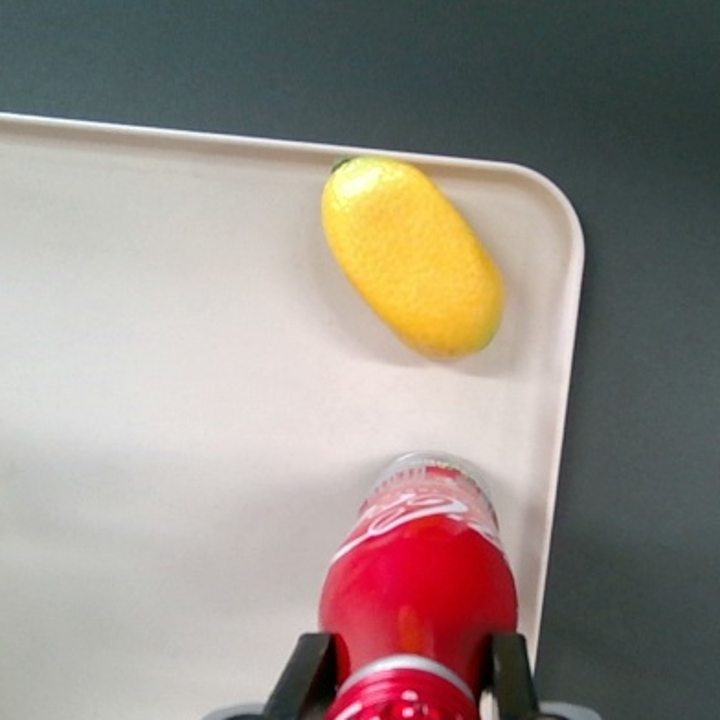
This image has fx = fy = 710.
Q: Pulled directly away from the camera, would the bottle at (421, 588) lead the way ahead of the lemon at (405, 245)?
A: no
Q: For a loop over y counting down from height-1 in top-left-origin pixel coordinates, which is reached first, the bottle at (421, 588) or the lemon at (405, 245)?
A: the bottle
Q: Turning the camera which way, left or right, would fail to move the tray at (131, 399) toward the centre of the frame?
A: right
